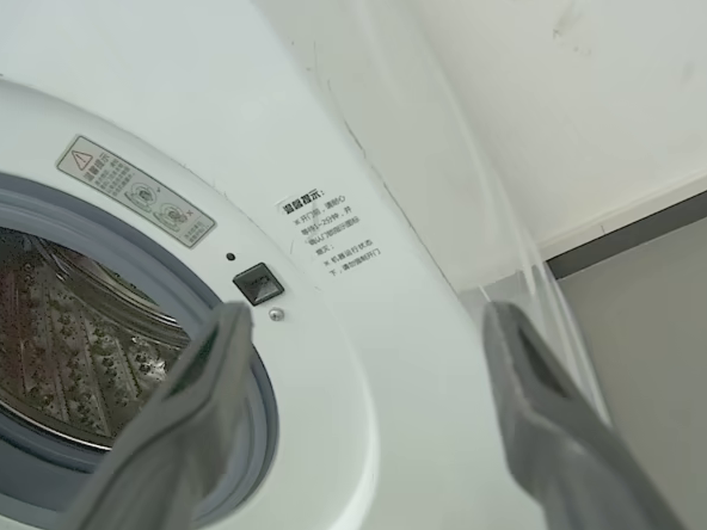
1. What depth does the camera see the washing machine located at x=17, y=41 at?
approximately 25.8 cm
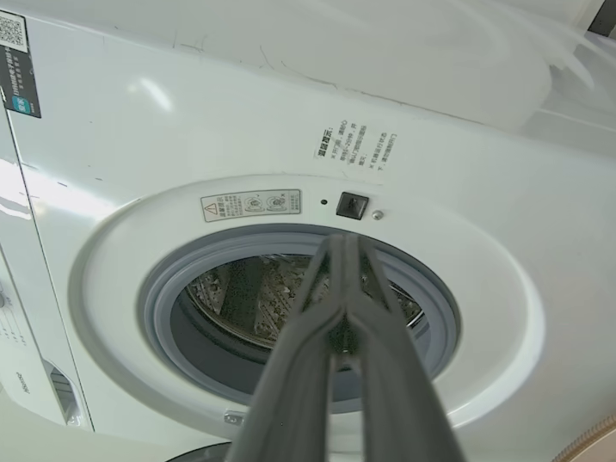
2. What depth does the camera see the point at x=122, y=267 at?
approximately 40.3 cm
